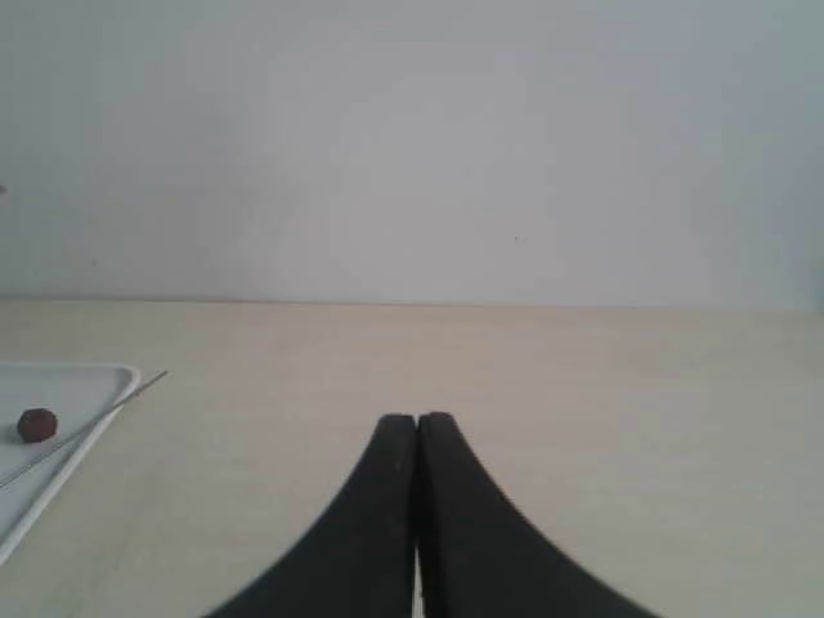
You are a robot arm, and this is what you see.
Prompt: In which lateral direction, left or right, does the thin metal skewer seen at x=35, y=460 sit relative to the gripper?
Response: left

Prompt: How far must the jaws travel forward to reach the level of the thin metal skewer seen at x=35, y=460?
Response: 10.6 inches

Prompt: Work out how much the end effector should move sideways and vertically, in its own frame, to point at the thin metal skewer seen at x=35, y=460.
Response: left 10.0 inches; down 7.5 inches

